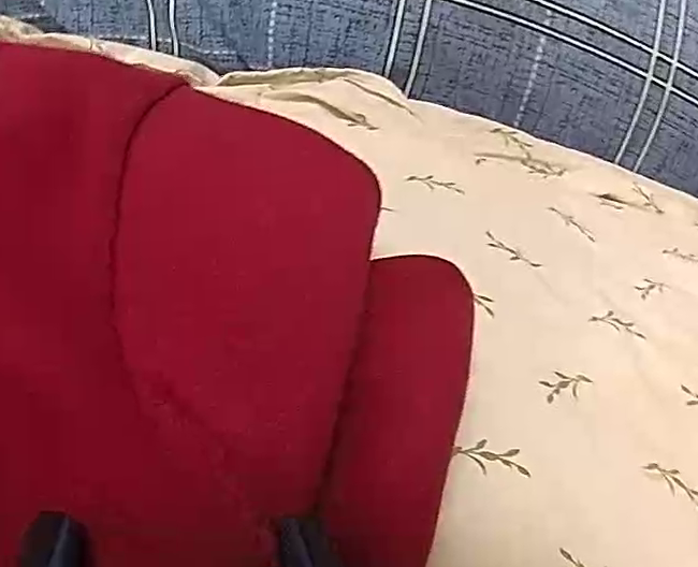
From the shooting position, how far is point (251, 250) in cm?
16.4

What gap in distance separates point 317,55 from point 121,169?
9.56 inches

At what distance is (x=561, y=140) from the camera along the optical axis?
1.315 ft

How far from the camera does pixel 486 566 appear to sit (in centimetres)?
16.5

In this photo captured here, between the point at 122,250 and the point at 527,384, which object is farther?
the point at 527,384

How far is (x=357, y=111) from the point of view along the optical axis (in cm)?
36.3

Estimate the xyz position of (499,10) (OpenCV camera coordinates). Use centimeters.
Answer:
(9.7, -16.0, 36.2)

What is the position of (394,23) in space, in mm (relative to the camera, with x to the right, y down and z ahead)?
(33, -152, 368)

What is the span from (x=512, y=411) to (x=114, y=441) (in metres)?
0.137

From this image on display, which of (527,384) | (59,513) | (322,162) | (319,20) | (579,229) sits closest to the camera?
(59,513)

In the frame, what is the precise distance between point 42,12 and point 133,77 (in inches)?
9.13

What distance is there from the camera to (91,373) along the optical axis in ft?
0.420

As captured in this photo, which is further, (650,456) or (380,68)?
(380,68)

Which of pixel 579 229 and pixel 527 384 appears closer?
pixel 527 384

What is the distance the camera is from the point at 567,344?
246mm

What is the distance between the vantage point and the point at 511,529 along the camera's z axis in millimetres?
175

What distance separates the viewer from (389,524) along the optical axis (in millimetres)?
134

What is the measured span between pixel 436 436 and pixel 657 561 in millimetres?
92

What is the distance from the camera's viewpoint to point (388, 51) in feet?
1.240

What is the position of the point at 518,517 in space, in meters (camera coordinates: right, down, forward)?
(0.052, 0.065, 0.179)

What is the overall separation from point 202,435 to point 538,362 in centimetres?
14.7

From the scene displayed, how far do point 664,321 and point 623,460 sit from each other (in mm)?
93

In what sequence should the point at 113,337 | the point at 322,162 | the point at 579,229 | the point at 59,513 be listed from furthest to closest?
the point at 579,229 → the point at 322,162 → the point at 113,337 → the point at 59,513
